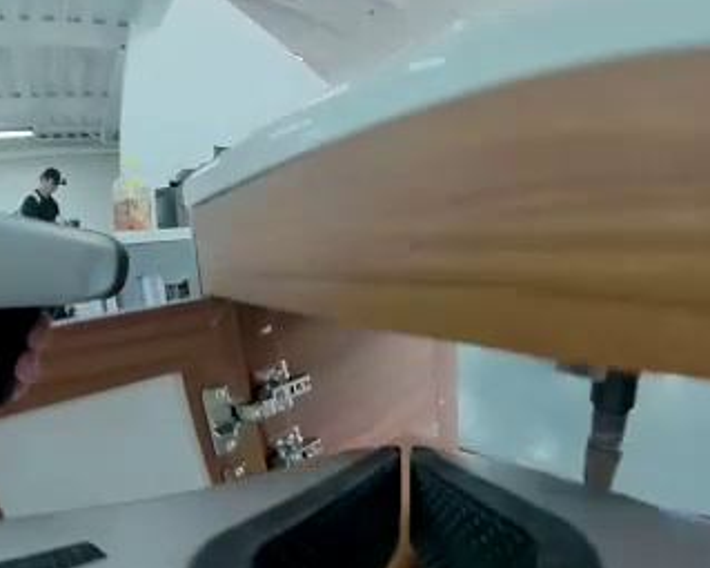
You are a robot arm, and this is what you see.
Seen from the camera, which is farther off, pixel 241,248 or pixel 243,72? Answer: pixel 243,72
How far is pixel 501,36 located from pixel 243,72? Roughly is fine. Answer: 465 centimeters
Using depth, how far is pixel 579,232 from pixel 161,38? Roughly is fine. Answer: 411 centimeters
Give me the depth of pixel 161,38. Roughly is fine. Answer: 274 centimeters
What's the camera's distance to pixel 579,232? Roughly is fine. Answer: 7 centimeters
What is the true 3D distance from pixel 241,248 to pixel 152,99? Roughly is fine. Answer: 365 centimeters
